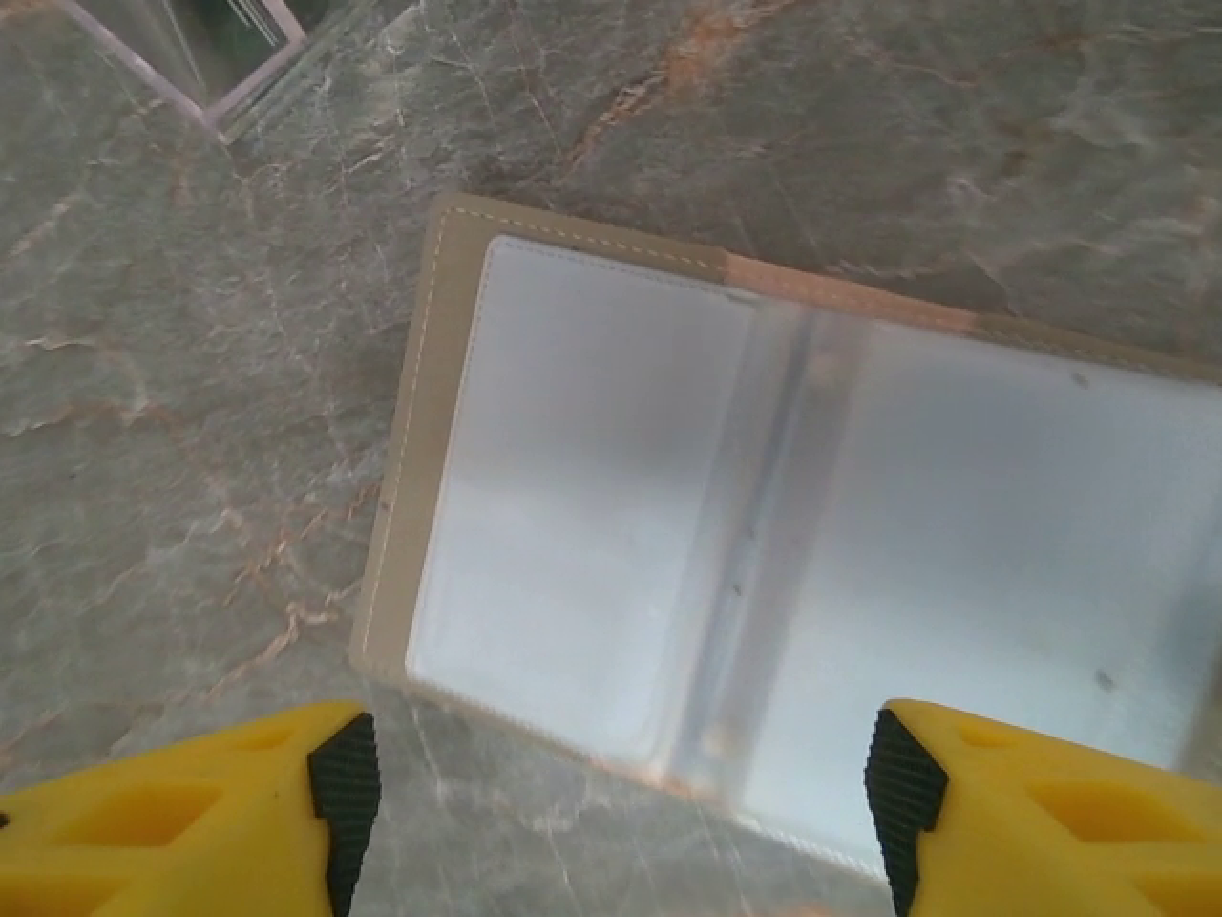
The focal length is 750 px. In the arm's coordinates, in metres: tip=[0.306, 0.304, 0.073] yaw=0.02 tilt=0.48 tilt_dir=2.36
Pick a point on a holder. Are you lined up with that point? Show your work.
Holder: pixel (764, 554)
Spot straight below the gripper: (706, 618)
Error right in the picture ~ 0.010 m
Error up in the picture ~ 0.013 m
Picture right, in the arm's axes = (cos(yaw), sin(yaw)) = (cos(0.02), sin(0.02)) = (1.000, 0.020)
Picture up, in the arm's axes = (-sin(yaw), cos(yaw)) = (-0.020, 1.000)
Move = error right * picture right + error up * picture up = 0.010 * (1.000, 0.020) + 0.013 * (-0.020, 1.000) = (0.010, 0.013) m
Target = tip + move = (0.306, 0.304) + (0.010, 0.013) = (0.316, 0.317) m
Length of the move = sqrt(0.010**2 + 0.013**2) = 0.016 m
Lined up (within 0.02 m)? 0.016 < 0.02, so yes
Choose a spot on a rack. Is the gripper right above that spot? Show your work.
Rack: pixel (210, 58)
Spot straight below the gripper: (706, 618)
Error right in the picture ~ -0.105 m
Error up in the picture ~ 0.110 m
Picture right, in the arm's axes = (cos(yaw), sin(yaw)) = (cos(0.02), sin(0.02)) = (1.000, 0.020)
Picture up, in the arm's axes = (-sin(yaw), cos(yaw)) = (-0.020, 1.000)
Move = error right * picture right + error up * picture up = -0.105 * (1.000, 0.020) + 0.110 * (-0.020, 1.000) = (-0.107, 0.108) m
Target = tip + move = (0.306, 0.304) + (-0.107, 0.108) = (0.199, 0.412) m
Length of the move = sqrt((-0.107)**2 + 0.108**2) = 0.152 m
Lined up (within 0.02 m)? 0.152 >= 0.02, so no
